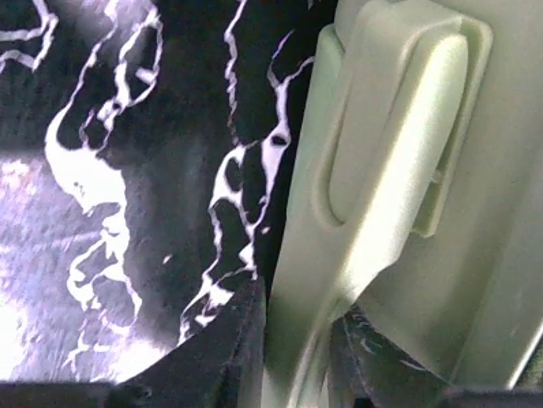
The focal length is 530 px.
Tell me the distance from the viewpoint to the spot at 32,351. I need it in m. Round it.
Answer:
about 0.18 metres
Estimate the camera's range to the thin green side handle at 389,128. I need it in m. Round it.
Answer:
about 0.10 metres
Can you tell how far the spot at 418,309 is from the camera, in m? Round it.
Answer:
about 0.13 metres
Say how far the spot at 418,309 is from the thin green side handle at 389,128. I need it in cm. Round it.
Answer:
about 5 centimetres
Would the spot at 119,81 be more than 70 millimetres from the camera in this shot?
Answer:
yes
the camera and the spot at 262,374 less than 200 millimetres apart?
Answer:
yes
